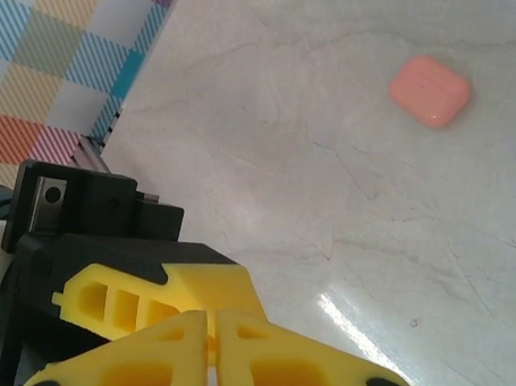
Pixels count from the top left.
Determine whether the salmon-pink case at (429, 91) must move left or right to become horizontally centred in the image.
Left
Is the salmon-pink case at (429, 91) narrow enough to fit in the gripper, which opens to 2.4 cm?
Nope
